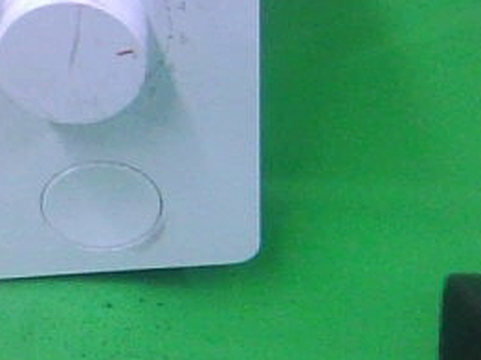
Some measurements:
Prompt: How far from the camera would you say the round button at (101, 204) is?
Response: 27.4 cm

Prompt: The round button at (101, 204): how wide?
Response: 3.6 cm

